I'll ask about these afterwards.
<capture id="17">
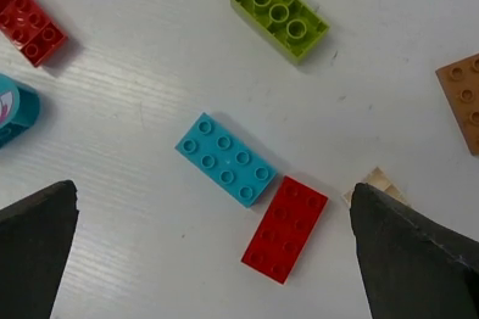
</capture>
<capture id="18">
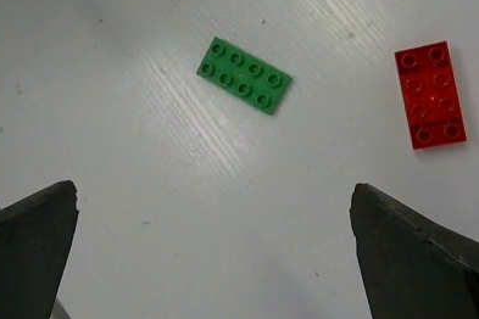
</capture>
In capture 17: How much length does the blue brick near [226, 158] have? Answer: 64 mm
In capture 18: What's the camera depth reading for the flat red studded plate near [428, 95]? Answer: 297 mm
